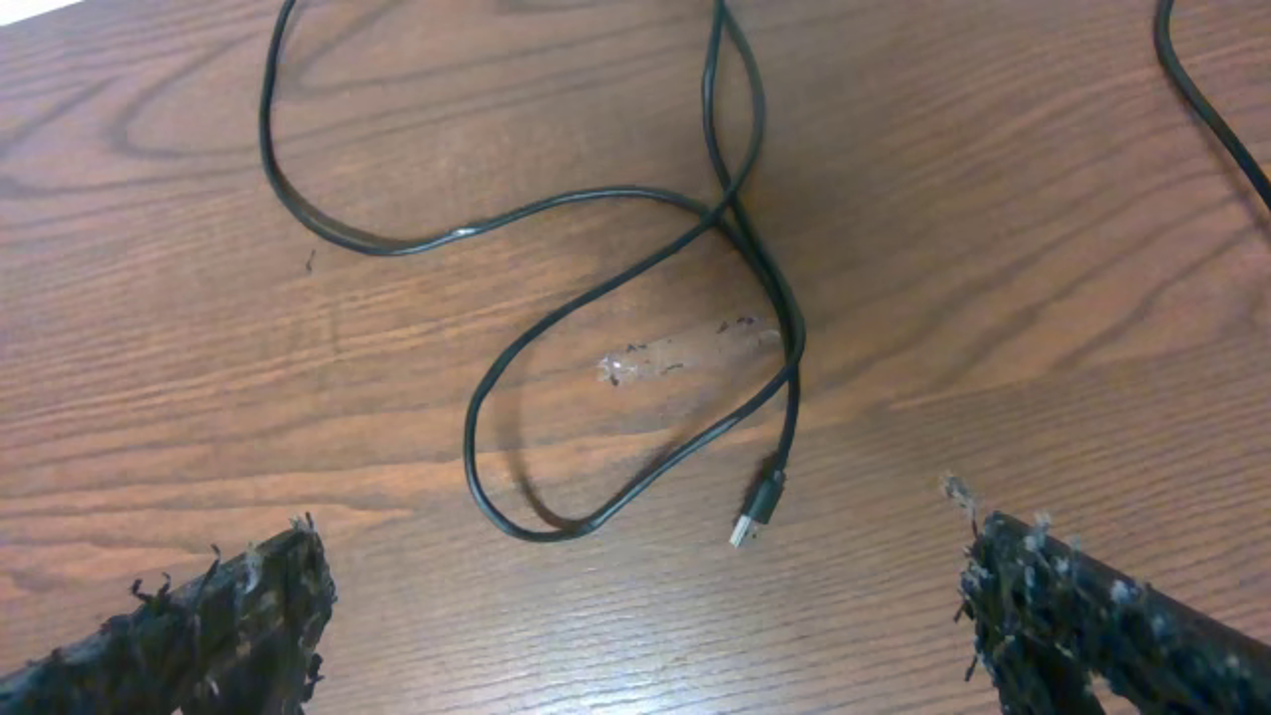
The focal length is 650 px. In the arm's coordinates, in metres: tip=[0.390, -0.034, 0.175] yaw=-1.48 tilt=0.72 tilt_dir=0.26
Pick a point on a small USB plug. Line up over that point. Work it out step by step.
Small USB plug: pixel (765, 493)
Where the gripper would land: (696, 558)
Gap right in the picture ≈ 0.029 m
Gap up in the picture ≈ 0.027 m
Picture right, in the arm's axes = (cos(yaw), sin(yaw)) = (cos(-1.48), sin(-1.48)) = (0.091, -0.996)
Picture up, in the arm's axes = (-sin(yaw), cos(yaw)) = (0.996, 0.091)
Move = gap right × picture right + gap up × picture up = 0.029 × (0.091, -0.996) + 0.027 × (0.996, 0.091) = (0.030, -0.026) m
New position = tip + move = (0.390, -0.034) + (0.030, -0.026) = (0.420, -0.060) m
Length of the move = √(0.030² + (-0.026)²) = 0.040 m
Lined up already (within 0.02 m)? 0.040 ≥ 0.02, so no
